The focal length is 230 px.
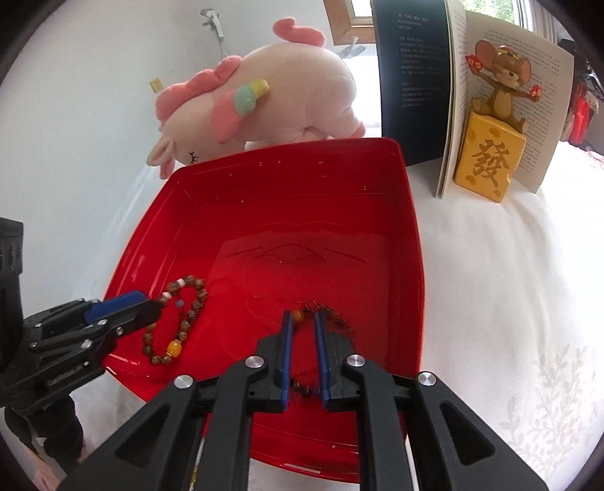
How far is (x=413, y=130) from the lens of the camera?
0.647 feet

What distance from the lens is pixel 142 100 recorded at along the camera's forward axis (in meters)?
0.833

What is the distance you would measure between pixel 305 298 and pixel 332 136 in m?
0.229

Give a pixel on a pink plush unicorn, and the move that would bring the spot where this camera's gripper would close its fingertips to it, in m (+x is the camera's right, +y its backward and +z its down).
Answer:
(272, 94), offset (-0.034, -0.085, -0.220)

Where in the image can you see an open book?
(453,76)

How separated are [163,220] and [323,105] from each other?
0.763 feet

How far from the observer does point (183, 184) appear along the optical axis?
0.248 metres

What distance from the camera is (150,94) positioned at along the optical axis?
0.866 metres

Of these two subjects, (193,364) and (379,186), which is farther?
(379,186)

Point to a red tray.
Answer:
(409, 234)

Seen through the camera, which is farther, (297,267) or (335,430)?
(297,267)

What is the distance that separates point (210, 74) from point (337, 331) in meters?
0.314

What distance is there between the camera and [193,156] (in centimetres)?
26.0

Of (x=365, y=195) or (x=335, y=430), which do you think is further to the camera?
(x=365, y=195)

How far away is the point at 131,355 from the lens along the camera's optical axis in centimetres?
16.9

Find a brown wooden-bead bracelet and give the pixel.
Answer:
(177, 321)

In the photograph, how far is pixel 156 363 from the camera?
15.8cm

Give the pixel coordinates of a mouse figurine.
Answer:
(490, 132)

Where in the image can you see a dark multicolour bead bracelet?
(298, 316)

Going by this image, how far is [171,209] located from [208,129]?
0.107m

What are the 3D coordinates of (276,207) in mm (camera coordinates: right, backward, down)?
(-27, -251, -55)

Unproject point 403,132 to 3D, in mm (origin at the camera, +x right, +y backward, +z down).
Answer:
(104, -197, -128)

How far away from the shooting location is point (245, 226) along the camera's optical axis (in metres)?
0.248
